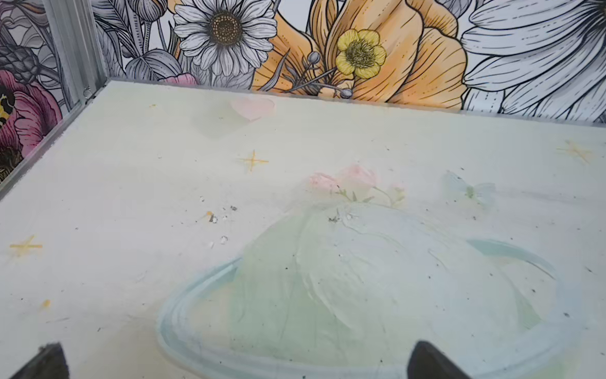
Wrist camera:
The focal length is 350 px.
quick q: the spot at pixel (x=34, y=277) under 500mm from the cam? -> yes
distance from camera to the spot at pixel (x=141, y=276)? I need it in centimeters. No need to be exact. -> 22cm
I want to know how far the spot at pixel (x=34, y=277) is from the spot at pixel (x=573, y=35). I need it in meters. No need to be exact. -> 0.55m
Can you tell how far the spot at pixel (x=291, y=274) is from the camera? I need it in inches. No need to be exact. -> 10in
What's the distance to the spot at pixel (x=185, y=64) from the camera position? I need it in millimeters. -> 436mm
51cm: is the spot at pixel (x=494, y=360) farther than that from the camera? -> no
